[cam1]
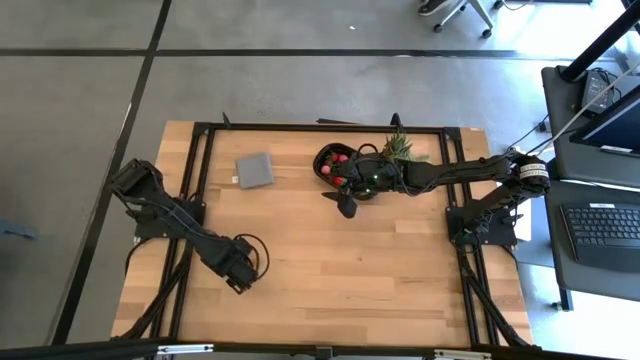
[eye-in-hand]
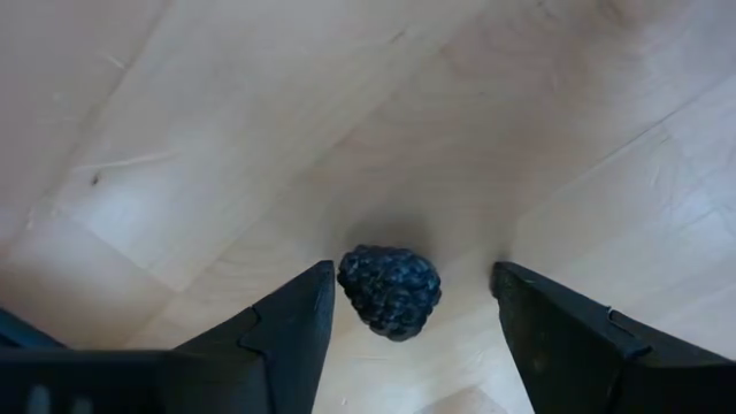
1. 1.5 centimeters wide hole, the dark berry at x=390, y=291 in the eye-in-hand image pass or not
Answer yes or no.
No
